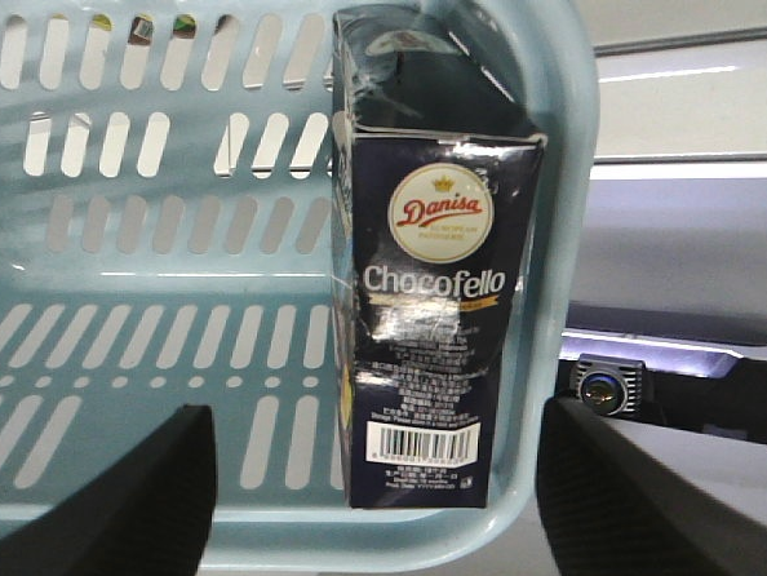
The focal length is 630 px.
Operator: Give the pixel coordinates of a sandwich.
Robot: Not in the image.
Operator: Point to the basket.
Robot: (x=115, y=257)
